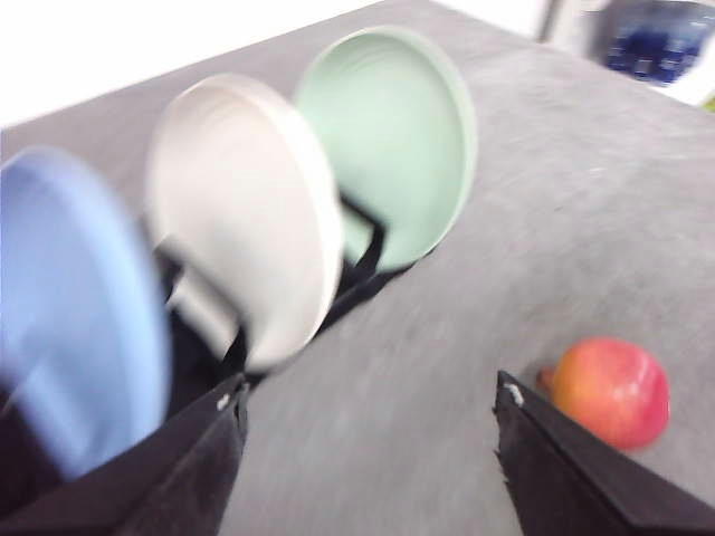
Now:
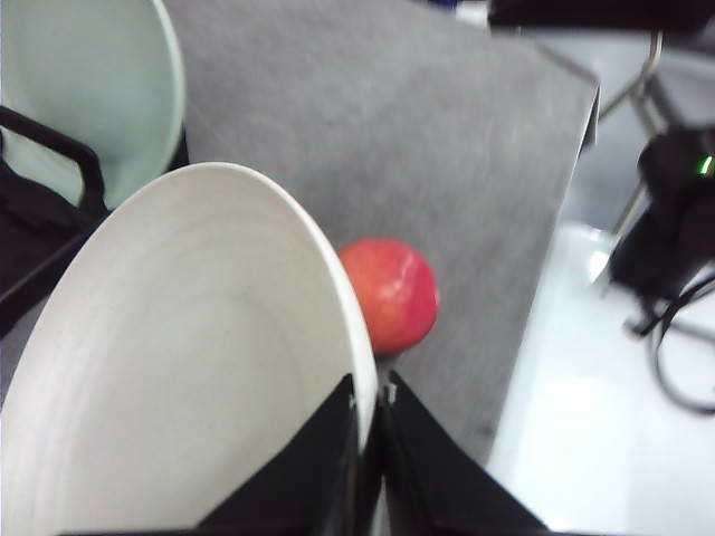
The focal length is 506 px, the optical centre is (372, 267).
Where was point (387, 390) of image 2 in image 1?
on the gripper
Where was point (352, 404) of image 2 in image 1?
on the gripper
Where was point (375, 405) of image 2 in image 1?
on the gripper
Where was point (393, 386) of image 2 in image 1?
on the gripper
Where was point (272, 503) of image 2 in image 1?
on the gripper
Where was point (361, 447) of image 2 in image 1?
on the gripper
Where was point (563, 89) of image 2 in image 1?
out of view
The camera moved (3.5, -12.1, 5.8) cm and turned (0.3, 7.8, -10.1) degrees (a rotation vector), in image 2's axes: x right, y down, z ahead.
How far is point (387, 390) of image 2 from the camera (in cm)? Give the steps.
Same point in image 1: it moves with the camera, so can't triangulate
Depth: about 11.5 cm
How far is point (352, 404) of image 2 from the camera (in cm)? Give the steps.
Same point in image 1: it moves with the camera, so can't triangulate
Depth: about 10.7 cm
